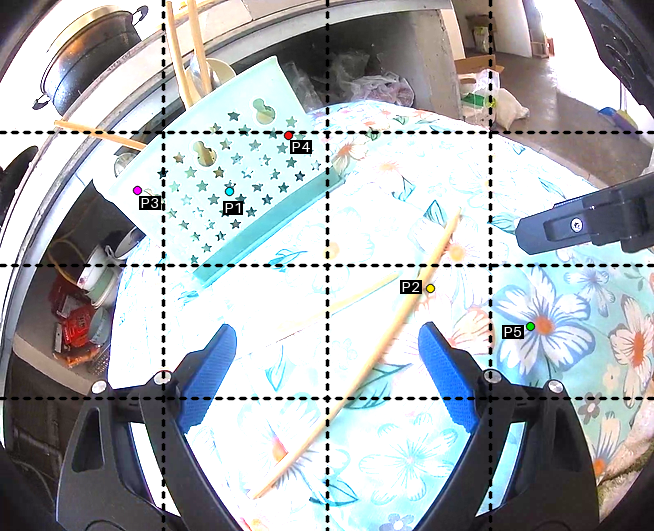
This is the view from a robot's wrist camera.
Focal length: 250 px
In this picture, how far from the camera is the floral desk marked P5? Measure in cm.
10.2
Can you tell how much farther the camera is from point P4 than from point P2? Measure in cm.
5.3
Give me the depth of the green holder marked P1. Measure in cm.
19.9
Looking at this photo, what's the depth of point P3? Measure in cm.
15.6
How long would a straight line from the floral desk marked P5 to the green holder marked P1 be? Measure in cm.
24.0
